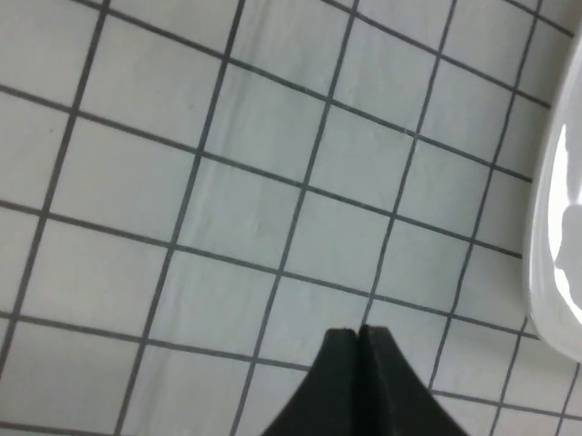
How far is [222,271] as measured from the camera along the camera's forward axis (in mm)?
238

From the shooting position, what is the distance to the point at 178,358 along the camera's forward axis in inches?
9.31

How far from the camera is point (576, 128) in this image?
27.3cm

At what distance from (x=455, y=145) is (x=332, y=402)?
208 millimetres

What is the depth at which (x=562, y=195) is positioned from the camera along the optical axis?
277 mm

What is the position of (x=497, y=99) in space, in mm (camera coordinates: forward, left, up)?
(273, -103, 59)

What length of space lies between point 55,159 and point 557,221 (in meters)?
0.235

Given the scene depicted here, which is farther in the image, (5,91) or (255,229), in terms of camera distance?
(255,229)

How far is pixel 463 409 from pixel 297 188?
0.487 ft

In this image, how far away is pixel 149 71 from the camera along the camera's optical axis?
22.2 cm

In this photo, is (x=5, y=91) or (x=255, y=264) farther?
(x=255, y=264)

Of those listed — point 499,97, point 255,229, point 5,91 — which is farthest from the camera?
point 499,97

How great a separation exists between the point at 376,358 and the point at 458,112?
0.197m

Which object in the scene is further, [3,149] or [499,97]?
[499,97]

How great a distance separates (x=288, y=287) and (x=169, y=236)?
0.185 feet

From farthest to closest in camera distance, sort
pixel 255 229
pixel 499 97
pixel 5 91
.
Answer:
pixel 499 97 > pixel 255 229 > pixel 5 91

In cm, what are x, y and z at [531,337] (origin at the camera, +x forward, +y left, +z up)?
(29.3, -13.0, -6.5)

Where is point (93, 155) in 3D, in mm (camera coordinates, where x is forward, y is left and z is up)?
(219, 75, 24)

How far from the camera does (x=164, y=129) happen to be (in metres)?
0.226

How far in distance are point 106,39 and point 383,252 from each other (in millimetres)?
148

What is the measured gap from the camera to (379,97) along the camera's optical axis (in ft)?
0.830

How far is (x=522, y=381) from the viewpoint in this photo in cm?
29.4

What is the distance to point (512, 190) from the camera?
0.280m
